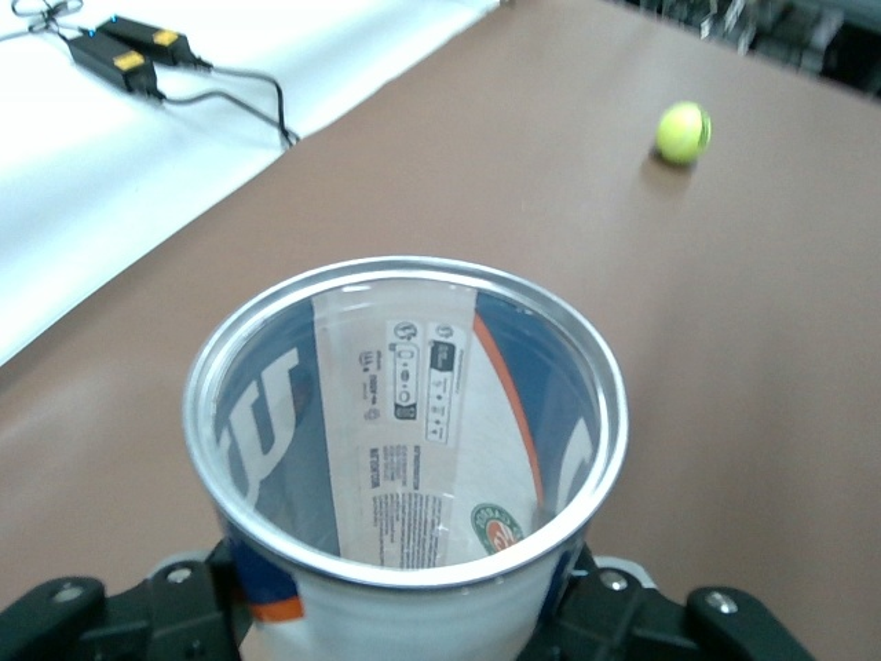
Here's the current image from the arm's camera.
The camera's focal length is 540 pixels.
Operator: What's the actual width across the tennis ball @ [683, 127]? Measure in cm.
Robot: About 6.9 cm, judging by the image.
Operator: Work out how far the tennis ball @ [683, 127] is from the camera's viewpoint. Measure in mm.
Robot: I'd estimate 685 mm.
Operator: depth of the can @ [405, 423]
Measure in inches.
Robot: Approximately 6.8 in.
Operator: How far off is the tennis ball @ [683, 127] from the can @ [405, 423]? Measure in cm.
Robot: The distance is about 67.5 cm.
